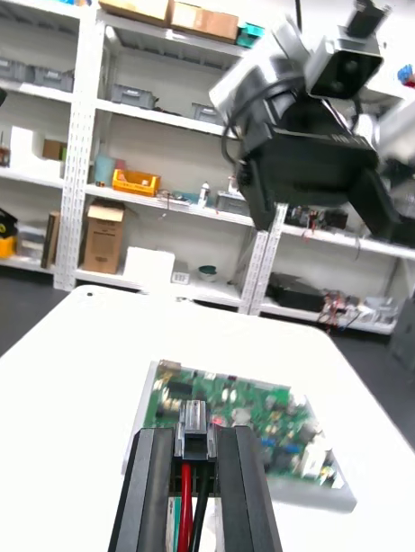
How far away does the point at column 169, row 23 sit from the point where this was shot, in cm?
224.6
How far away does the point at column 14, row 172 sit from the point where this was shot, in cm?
258.7
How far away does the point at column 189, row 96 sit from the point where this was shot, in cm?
293.5
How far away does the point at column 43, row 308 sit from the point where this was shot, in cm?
238.3
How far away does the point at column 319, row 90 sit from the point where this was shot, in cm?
26.3
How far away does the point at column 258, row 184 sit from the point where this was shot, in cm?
27.2
